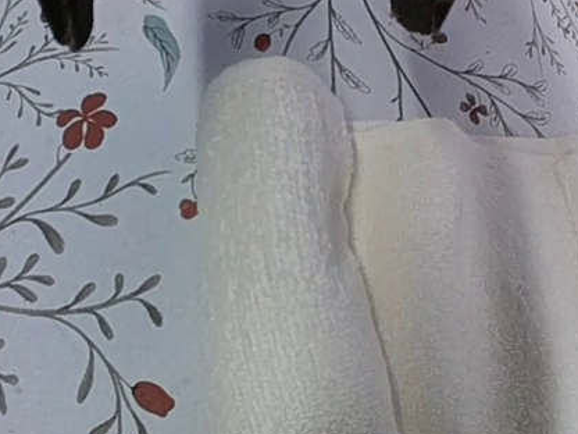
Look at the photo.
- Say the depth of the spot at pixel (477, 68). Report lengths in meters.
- Somewhere near 0.171 m.
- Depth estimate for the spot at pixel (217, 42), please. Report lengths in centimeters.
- The depth is 15.0 cm.
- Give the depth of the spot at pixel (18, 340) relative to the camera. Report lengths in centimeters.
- Roughly 10.8 cm.
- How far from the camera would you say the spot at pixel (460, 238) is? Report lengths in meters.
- 0.137 m from the camera.
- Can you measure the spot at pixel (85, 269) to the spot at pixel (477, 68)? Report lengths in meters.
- Approximately 0.157 m.
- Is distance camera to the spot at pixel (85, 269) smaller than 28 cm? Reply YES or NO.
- YES
